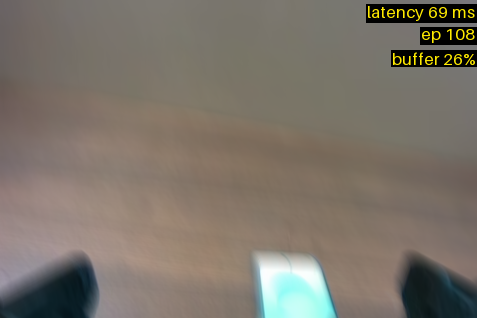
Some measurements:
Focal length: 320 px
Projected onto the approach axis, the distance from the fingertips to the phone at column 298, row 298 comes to 138 millimetres.
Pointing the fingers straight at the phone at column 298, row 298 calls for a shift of 45 millimetres to the right and 172 millimetres down.
